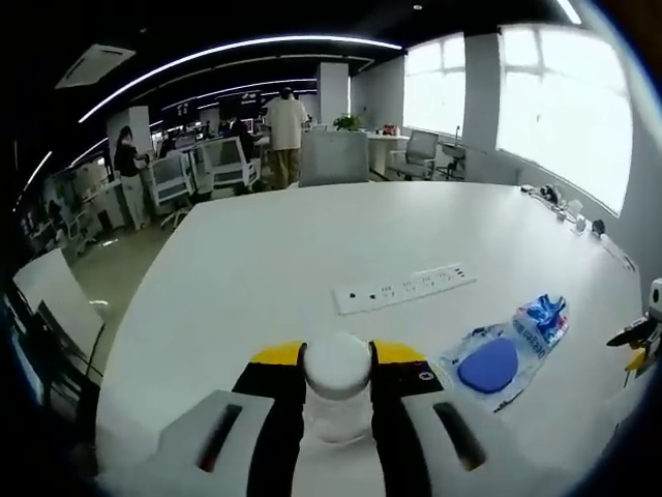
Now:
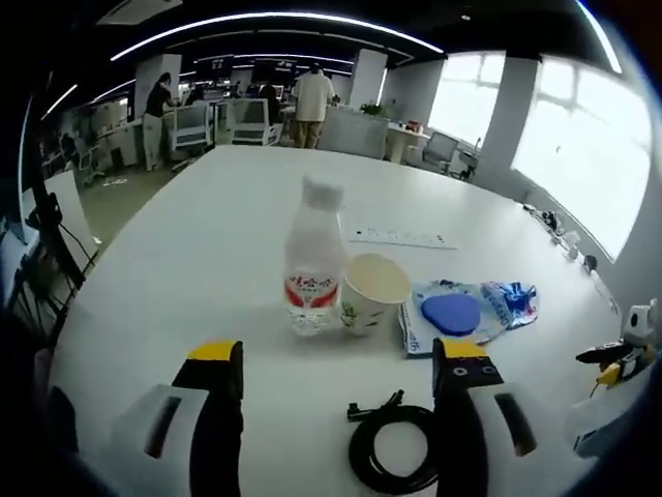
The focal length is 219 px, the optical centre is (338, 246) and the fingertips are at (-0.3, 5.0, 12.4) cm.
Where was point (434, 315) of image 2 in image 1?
[472, 377]
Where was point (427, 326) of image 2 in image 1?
[467, 393]
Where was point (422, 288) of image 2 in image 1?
[455, 350]
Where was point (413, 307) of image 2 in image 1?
[448, 376]
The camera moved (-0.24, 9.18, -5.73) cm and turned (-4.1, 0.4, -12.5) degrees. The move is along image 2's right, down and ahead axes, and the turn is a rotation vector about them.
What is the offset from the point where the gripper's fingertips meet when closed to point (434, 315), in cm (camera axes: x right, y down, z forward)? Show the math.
Match in image 1: (472, 377)
Lens distortion: too large to triangulate
Estimated depth ≈ 27.2 cm
Right of the camera ≈ 13.4 cm
Down from the camera ≈ 9.5 cm
Offset = (right, down, depth) - fingertips = (13.4, 9.5, 27.2) - (-0.3, 5.0, 12.4) = (13.7, 4.5, 14.8) cm
Between the fingers? no
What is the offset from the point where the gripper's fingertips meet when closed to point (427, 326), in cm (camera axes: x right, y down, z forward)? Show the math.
Match in image 1: (467, 393)
Lens distortion: too large to triangulate
Estimated depth ≈ 26.3 cm
Right of the camera ≈ 12.0 cm
Down from the camera ≈ 10.8 cm
Offset = (right, down, depth) - fingertips = (12.0, 10.8, 26.3) - (-0.3, 5.0, 12.4) = (12.3, 5.8, 13.9) cm
Between the fingers? no
